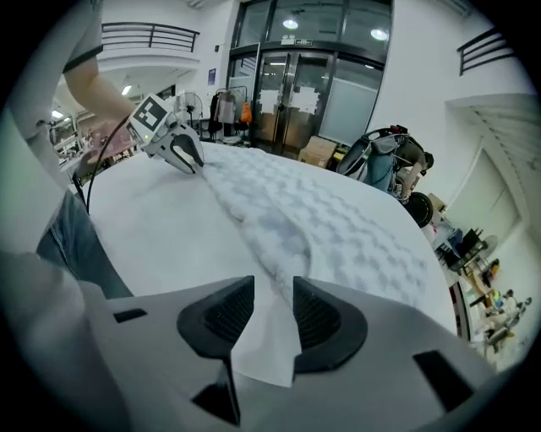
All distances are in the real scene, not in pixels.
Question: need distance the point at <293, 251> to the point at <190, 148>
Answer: 32.3 cm

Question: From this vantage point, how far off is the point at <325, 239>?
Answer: 18.6 cm

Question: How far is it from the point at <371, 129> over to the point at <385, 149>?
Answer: 155.8 cm

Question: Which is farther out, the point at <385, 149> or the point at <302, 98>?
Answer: the point at <302, 98>

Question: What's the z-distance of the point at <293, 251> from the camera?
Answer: 16.2 cm

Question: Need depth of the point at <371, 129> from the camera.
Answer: 171.3 cm

